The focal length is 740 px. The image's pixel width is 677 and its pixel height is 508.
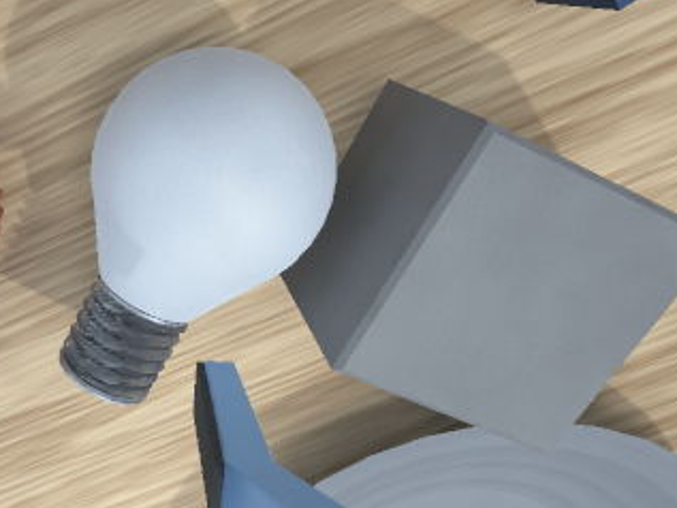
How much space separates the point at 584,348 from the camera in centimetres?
17.4

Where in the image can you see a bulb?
(193, 205)

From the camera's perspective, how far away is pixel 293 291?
0.196 meters

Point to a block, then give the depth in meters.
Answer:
[485,270], 0.161 meters

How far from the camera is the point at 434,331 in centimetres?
16.3

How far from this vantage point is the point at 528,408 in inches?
6.97

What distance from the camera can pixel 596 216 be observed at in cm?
16.3
